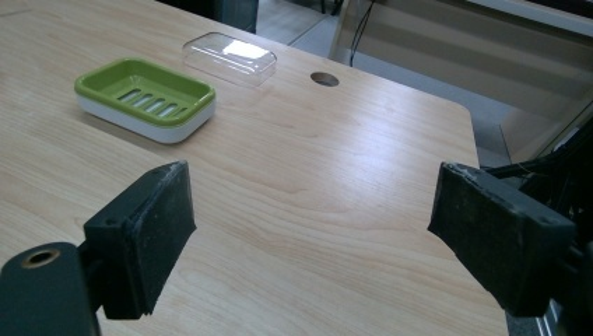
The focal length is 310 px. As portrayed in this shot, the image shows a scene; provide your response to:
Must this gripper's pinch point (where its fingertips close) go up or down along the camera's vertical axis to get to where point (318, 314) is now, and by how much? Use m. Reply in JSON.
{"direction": "down", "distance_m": 0.099}

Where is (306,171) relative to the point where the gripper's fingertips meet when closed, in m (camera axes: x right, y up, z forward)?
(0.003, 0.002, 0.217)

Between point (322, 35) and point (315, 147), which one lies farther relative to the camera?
point (322, 35)

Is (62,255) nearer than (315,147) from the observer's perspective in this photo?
Yes

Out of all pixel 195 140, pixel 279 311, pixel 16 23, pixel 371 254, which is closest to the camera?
pixel 279 311

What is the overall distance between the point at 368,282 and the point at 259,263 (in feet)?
0.29

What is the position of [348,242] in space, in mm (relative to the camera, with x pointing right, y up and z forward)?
(47, -67, 271)

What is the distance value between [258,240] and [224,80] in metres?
0.28

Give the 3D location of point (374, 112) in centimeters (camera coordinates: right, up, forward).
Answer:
(11.6, 8.1, 45.0)

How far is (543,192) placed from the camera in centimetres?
117.6

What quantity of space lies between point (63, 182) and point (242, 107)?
212 millimetres

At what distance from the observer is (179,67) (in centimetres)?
44.6

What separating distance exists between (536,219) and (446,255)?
0.24 meters

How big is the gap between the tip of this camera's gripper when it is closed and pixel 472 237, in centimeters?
5.1

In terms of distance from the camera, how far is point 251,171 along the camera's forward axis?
1.032ft

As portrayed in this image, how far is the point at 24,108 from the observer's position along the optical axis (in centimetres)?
32.1

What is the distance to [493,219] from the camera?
0.07 meters

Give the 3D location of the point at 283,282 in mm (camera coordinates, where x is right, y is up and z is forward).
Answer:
(-10, -88, 233)

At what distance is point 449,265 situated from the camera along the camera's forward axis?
10.71 inches

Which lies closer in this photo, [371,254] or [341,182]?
[371,254]

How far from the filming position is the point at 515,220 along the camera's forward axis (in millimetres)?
68

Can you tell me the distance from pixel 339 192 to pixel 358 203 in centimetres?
2.3

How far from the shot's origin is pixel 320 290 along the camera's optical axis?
9.18 inches

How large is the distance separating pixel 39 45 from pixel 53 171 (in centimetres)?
26.5

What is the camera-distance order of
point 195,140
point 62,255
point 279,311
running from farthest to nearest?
point 195,140, point 279,311, point 62,255

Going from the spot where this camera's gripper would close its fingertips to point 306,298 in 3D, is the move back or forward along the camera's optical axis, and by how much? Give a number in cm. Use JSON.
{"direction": "forward", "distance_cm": 11.4}

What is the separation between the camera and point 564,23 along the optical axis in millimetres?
1106
